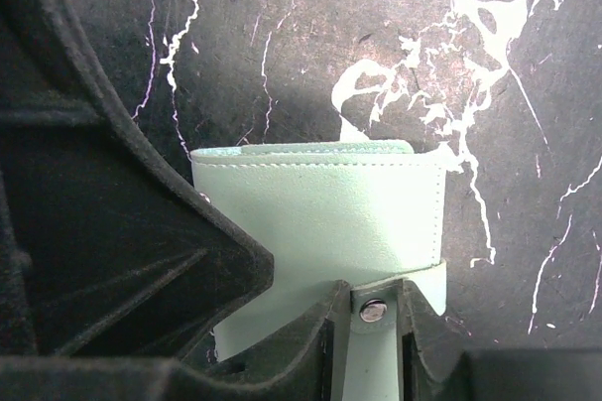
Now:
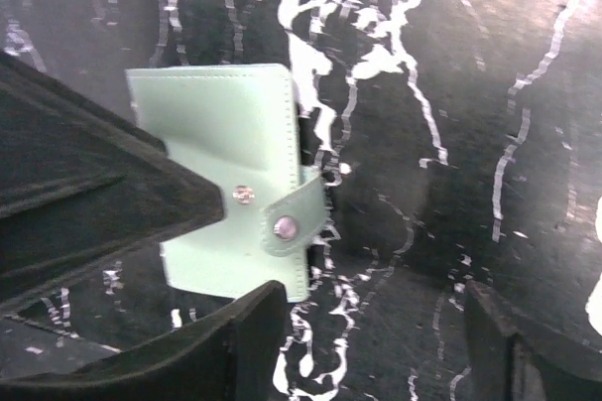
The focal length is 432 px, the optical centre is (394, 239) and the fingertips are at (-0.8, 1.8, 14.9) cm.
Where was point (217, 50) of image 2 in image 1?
[238, 124]
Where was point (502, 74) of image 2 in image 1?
[555, 182]
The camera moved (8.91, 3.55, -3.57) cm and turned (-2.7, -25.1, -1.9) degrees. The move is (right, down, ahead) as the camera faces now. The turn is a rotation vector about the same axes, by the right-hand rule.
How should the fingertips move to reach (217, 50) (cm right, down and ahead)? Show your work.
Same point in image 1: (238, 124)
Lens distortion: small
With the camera's turn undone = (238, 124) rotated by (2.7, 25.1, 1.9) degrees = (437, 107)
Shift in x = 437 - 217 = 220 px
Pixels from centre = 437 - 394 = 43 px
Depth = (focal length * move right - pixels from centre * move ahead) / shift = (432 * 8.91 - 43 * (-3.57)) / 220 = (3849.12 - (-153.51)) / 220 = 4002.63 / 220 = 18.2 cm
Right of the camera = (x - centre x) * depth / focal length = (217 - 394) * 18.2 / 432 = -7.5 cm
Down from the camera = (y - centre y) * depth / focal length = (50 - 239) * 18.2 / 432 = -8.0 cm
Offset = (right, down, depth) - fingertips = (-7.5, -8.0, 18.2) - (-0.8, 1.8, 14.9) = (-6.7, -9.8, 3.3) cm
Between the fingers? no
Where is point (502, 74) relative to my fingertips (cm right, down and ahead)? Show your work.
Same point in image 1: (555, 182)
Lens distortion: small
With the camera's turn undone = (555, 182) rotated by (2.7, 25.1, 1.9) degrees = (841, 149)
Shift in x = 841 - 502 = 339 px
Pixels from centre = 841 - 394 = 447 px
Depth = (focal length * move right - pixels from centre * move ahead) / shift = (432 * 8.91 - 447 * (-3.57)) / 339 = (3849.12 - (-1595.79)) / 339 = 5444.91 / 339 = 16.1 cm
Right of the camera = (x - centre x) * depth / focal length = (502 - 394) * 16.1 / 432 = 4.0 cm
Down from the camera = (y - centre y) * depth / focal length = (74 - 239) * 16.1 / 432 = -6.1 cm
Offset = (right, down, depth) - fingertips = (4.0, -6.1, 16.1) - (-0.8, 1.8, 14.9) = (4.8, -7.9, 1.2) cm
Between the fingers? no
